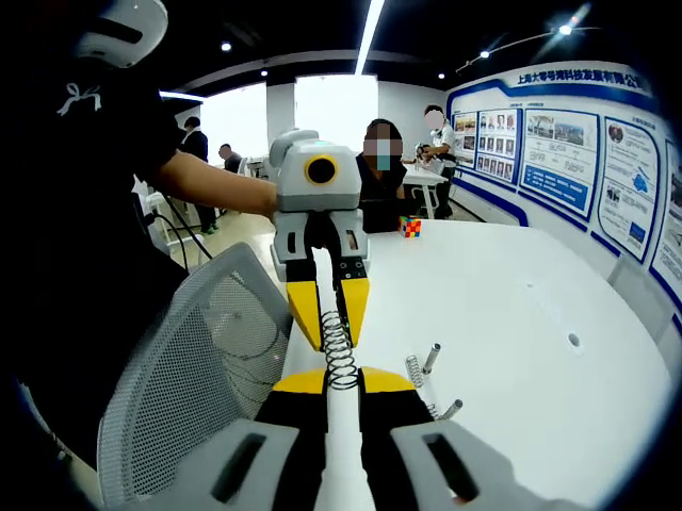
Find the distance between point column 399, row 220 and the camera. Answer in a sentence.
Point column 399, row 220 sits about 0.74 m away.
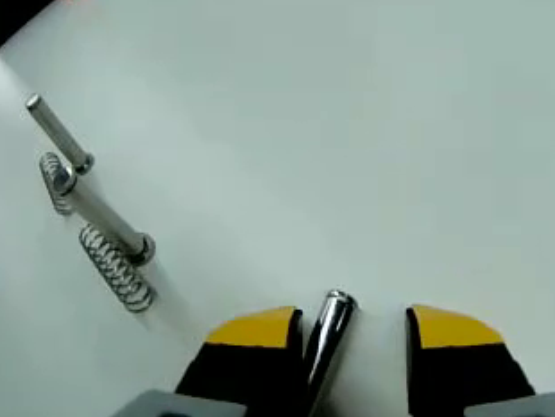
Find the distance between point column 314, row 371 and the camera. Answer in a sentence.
Point column 314, row 371 sits about 0.12 m away.
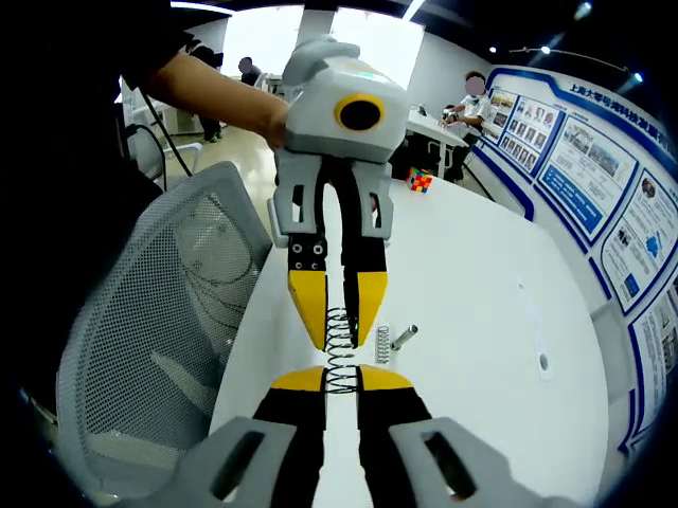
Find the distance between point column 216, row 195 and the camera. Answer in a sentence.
Point column 216, row 195 sits about 0.27 m away.
